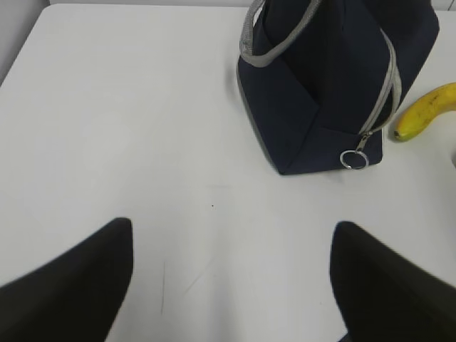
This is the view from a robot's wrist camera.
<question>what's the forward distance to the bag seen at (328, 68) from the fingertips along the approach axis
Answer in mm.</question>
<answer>249 mm.</answer>
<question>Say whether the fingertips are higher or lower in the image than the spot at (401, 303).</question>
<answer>Higher.</answer>
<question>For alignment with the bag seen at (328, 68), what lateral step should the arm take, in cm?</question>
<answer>Right 9.3 cm.</answer>
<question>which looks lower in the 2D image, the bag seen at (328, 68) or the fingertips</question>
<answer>The fingertips.</answer>
